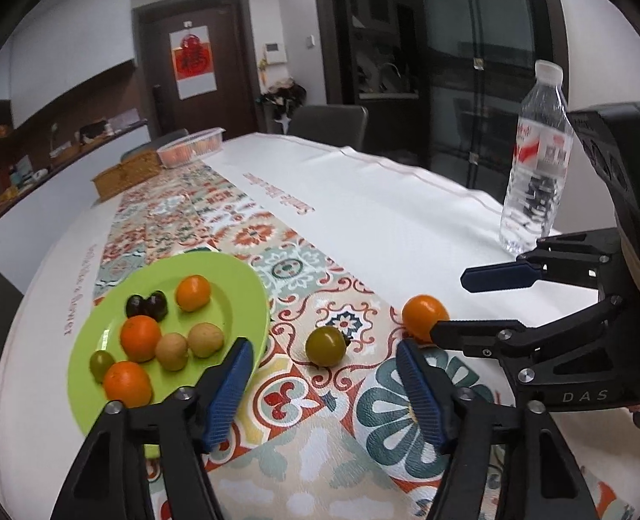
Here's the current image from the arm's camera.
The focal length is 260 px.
**Depth to the patterned runner at [285, 411], please.
[A] 20.9 in
[B] 11.0 in
[C] 5.8 in**
[C] 5.8 in

**What depth would a depth sensor at the camera report for the plate at [242, 279]?
[A] 4.4 in
[B] 18.3 in
[C] 9.0 in
[D] 2.2 in**
[C] 9.0 in

**Which is nearest the camera out of the bottle at [535, 163] and the spot at [384, 441]?
[A] the spot at [384, 441]
[B] the bottle at [535, 163]**
[A] the spot at [384, 441]

**Tell which is farther away: the spot at [502, 81] or the spot at [494, 399].
[A] the spot at [494, 399]
[B] the spot at [502, 81]**
[B] the spot at [502, 81]

**How far away from the viewer does the spot at [451, 179] sit?
[A] 11.0 in
[B] 5.1 in
[C] 50.4 in
[D] 23.5 in**
[C] 50.4 in

**Would you say the spot at [195, 197] or the spot at [503, 344] is farther from the camera?
[A] the spot at [195, 197]
[B] the spot at [503, 344]**
[A] the spot at [195, 197]

